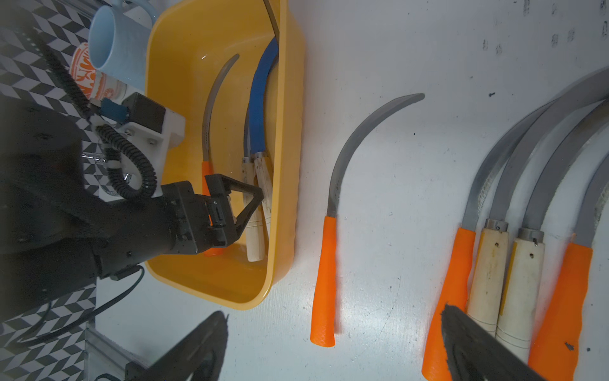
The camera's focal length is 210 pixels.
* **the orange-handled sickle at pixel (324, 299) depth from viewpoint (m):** 0.25
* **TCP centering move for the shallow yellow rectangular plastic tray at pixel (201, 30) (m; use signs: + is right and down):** -0.17, -0.15
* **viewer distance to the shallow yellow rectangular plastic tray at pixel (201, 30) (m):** 0.32
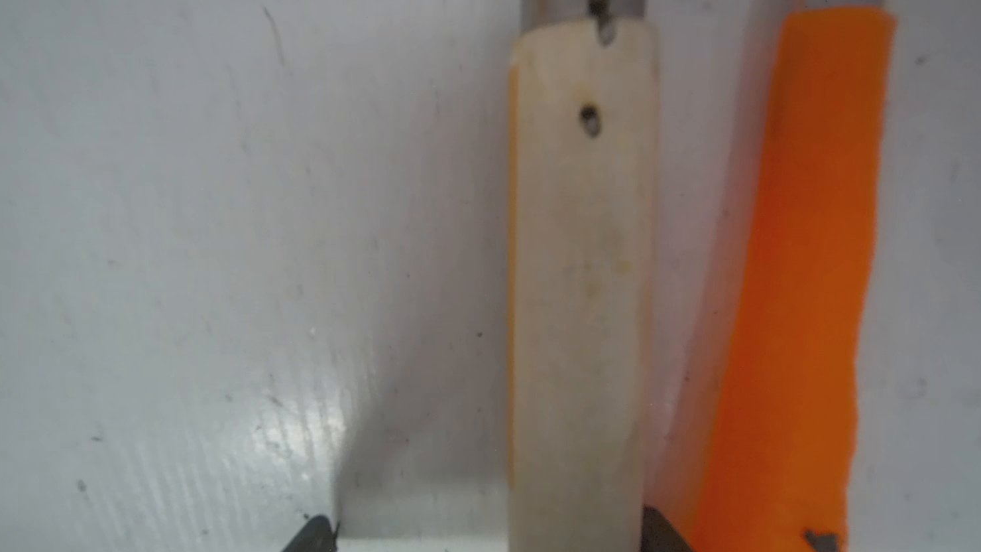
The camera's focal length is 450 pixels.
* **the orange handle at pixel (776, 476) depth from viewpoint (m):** 0.07
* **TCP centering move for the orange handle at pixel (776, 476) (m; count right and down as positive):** 0.05, -0.03
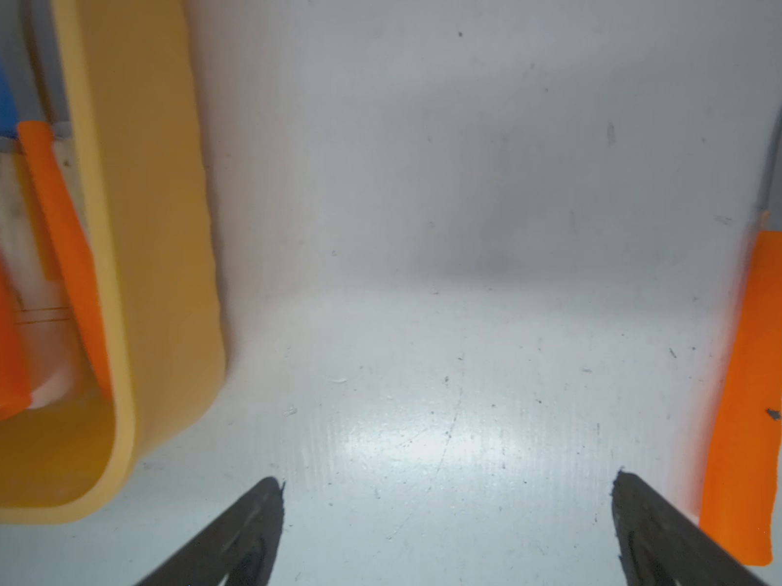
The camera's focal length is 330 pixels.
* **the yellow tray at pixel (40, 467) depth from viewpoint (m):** 0.16
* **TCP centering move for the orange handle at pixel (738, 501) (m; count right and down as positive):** 0.14, 0.05
